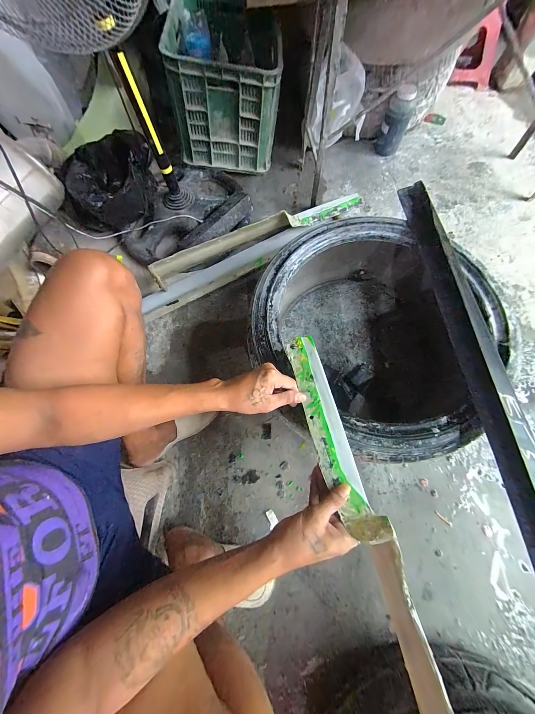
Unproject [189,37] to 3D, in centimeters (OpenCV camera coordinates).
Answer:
(-23.9, -97.9, 76.4)

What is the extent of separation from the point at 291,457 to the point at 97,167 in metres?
1.14

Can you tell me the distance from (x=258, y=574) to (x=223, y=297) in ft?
2.38

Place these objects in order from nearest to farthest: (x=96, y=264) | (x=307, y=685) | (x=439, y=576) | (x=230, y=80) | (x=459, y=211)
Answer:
(x=96, y=264) < (x=307, y=685) < (x=439, y=576) < (x=230, y=80) < (x=459, y=211)

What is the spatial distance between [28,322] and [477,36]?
1.89m

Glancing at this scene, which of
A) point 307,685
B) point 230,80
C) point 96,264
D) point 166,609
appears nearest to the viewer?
point 166,609

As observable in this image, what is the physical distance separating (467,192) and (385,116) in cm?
41.4

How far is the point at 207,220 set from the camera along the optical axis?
84.2cm

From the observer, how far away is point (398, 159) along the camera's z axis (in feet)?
3.34

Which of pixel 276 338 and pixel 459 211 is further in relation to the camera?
pixel 459 211

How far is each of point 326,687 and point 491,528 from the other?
51.6 cm

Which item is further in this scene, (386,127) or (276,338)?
(386,127)

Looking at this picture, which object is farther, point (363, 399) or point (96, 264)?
point (363, 399)

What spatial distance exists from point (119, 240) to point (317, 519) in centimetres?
106.1

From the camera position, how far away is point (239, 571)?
0.31m

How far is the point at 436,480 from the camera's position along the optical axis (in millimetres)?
654

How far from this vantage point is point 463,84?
3.677 ft

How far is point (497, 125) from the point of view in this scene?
1025 mm

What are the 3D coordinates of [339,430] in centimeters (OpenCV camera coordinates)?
(11.4, 11.7, 39.6)

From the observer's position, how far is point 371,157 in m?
1.02

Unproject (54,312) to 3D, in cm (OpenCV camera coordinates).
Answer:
(-32.0, -6.7, 37.4)

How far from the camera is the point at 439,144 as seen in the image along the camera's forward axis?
1.03 metres

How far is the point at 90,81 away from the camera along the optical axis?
87.1 cm
